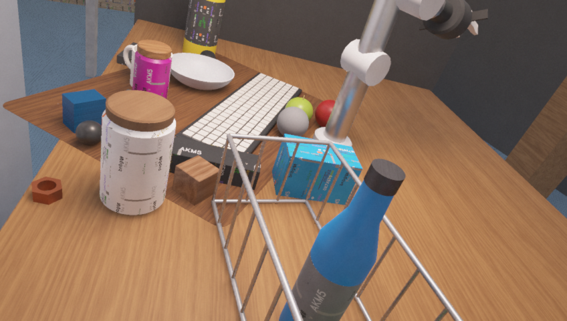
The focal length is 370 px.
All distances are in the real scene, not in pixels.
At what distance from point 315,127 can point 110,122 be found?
526mm

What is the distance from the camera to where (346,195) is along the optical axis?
642 millimetres

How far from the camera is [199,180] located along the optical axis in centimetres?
52.5

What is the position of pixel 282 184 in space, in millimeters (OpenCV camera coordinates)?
(-2, 38, 583)

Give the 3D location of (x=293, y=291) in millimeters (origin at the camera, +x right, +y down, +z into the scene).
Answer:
(10, 140, 401)

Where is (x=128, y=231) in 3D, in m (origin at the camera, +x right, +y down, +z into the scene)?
(-0.197, 0.090, 0.475)

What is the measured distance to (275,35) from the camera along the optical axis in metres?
1.227

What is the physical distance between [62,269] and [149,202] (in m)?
0.123

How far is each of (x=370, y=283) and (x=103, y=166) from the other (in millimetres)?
386

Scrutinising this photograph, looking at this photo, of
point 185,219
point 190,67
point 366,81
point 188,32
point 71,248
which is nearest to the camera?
point 71,248

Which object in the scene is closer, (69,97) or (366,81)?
(69,97)

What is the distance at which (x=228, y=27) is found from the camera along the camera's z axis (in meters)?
1.193

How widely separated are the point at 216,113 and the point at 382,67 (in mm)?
332

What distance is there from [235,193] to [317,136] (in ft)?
0.813

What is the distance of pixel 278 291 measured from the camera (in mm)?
330

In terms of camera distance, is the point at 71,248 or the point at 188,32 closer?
the point at 71,248

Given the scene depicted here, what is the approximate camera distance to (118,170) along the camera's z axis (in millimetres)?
452

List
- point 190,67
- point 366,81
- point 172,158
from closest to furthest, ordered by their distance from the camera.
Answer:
point 172,158 → point 366,81 → point 190,67

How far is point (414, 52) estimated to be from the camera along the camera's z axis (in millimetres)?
1330

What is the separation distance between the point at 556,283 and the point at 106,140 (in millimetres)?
748

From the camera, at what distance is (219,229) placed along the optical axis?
51.3cm

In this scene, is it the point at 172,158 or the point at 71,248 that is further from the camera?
the point at 172,158

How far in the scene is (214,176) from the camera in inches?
21.77
